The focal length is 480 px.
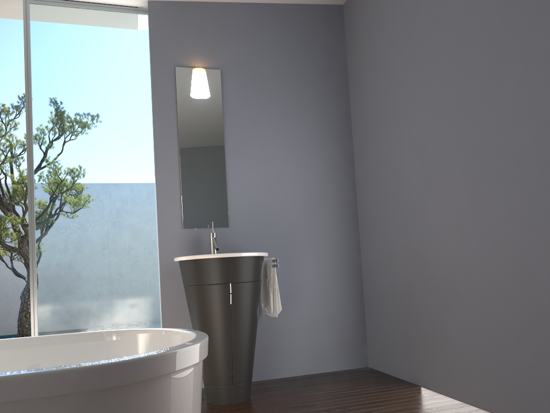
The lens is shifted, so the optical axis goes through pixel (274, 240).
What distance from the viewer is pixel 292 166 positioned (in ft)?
12.9

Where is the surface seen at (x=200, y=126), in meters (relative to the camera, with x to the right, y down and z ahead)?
(-0.59, -0.90, 3.73)

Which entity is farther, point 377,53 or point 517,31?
point 377,53

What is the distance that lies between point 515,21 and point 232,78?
215 cm

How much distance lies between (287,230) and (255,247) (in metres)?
0.30

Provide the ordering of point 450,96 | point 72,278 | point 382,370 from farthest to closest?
point 382,370 > point 72,278 > point 450,96

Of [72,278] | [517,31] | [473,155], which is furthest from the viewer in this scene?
[72,278]

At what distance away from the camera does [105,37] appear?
370cm

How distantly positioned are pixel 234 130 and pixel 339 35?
1.31 meters

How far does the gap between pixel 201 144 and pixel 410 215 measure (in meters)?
1.68

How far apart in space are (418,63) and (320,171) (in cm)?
118

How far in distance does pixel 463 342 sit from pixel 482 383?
25cm

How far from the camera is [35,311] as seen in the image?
3.40 m

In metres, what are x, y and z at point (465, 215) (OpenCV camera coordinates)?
(1.11, -0.15, 2.76)

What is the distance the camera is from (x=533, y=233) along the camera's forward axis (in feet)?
7.53

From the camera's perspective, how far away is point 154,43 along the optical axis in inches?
145

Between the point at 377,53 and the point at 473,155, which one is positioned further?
the point at 377,53

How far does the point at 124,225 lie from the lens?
143 inches

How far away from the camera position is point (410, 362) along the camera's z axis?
11.1 ft

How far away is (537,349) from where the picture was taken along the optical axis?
2.30 metres

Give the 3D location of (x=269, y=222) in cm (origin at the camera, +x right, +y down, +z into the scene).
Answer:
(-4, -15, 384)

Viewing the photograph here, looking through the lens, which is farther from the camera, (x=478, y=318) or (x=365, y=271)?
(x=365, y=271)

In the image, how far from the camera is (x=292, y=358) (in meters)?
3.80
